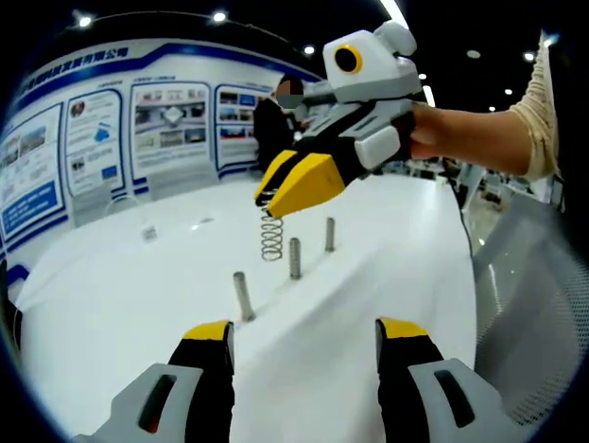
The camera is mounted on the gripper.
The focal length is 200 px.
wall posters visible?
yes
